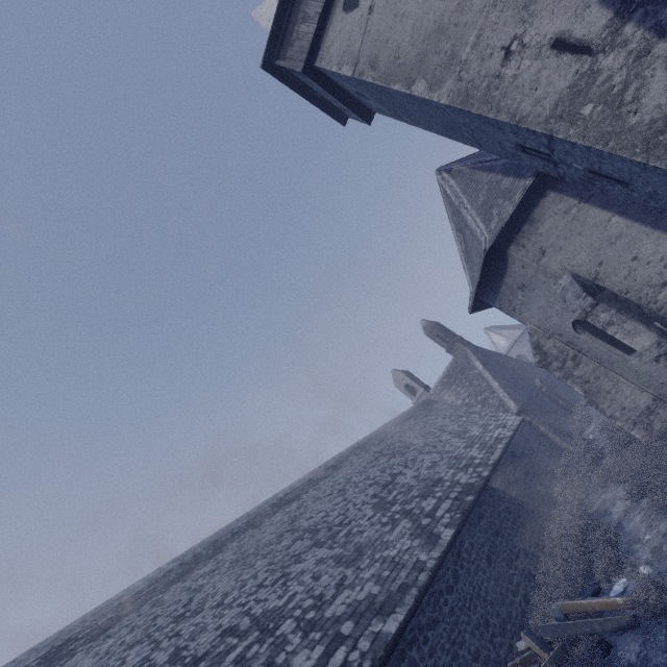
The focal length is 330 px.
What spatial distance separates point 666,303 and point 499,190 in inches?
221

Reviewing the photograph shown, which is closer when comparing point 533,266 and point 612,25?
point 612,25

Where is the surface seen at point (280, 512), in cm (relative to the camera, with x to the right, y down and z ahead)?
(-233, 792, 1477)

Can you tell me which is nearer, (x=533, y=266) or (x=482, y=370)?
(x=533, y=266)

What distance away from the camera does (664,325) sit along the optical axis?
8.44 meters

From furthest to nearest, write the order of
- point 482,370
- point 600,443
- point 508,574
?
point 482,370
point 600,443
point 508,574

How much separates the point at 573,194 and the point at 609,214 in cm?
108

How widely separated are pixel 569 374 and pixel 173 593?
49.5 feet

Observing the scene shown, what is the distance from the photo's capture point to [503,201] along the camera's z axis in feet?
35.6

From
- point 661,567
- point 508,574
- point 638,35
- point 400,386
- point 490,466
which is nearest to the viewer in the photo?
point 638,35

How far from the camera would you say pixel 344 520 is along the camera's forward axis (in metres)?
12.5

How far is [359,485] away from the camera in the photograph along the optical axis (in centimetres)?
1538

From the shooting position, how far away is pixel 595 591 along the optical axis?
7855mm

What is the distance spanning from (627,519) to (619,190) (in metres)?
8.56

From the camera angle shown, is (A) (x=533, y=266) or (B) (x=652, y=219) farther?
(A) (x=533, y=266)

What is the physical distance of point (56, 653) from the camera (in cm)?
912

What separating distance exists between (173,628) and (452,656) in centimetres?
716

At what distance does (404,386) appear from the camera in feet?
103

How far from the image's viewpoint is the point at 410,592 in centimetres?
816

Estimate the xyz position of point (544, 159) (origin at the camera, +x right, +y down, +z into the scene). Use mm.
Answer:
(5191, -4268, 8203)

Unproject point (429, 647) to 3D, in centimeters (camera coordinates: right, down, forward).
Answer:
(213, 694, 736)

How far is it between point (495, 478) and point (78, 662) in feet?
46.9

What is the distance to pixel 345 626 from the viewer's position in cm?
760
